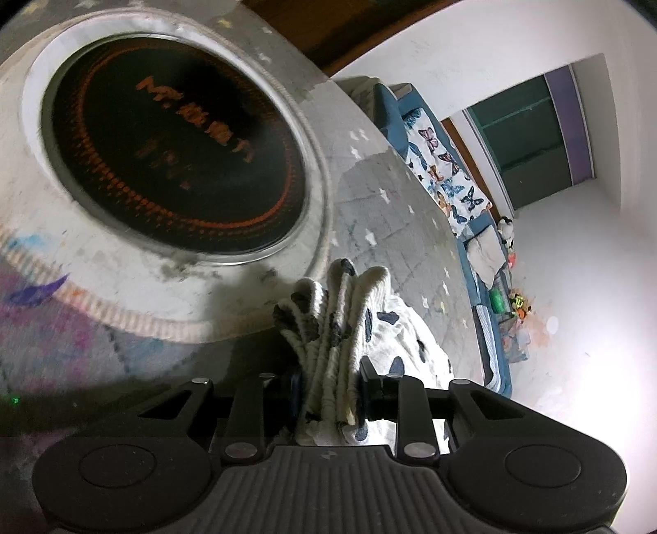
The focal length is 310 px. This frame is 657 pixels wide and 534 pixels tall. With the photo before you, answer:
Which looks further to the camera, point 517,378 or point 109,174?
point 517,378

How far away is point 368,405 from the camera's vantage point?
102mm

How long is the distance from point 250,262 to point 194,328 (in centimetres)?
6.0

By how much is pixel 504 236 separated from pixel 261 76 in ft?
10.54

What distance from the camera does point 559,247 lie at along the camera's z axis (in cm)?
280.6

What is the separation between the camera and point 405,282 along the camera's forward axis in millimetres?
359

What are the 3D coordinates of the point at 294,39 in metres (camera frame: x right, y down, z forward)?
(-0.257, -1.722, 1.590)

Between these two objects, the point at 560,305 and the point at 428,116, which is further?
the point at 560,305

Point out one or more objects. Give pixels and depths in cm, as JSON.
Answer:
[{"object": "round black induction cooktop", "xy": [173, 160], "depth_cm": 15.8}]

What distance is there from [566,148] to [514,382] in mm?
2720

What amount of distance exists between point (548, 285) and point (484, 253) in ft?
3.10

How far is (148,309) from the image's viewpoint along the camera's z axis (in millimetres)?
122

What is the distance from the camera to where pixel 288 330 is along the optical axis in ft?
0.48

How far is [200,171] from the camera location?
17.3cm

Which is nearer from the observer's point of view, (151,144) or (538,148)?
(151,144)

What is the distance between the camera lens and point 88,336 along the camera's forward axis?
0.09 meters

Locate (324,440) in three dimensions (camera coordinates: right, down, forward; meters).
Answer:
(-0.003, 0.060, 0.111)

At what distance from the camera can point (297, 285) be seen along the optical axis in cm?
15.1
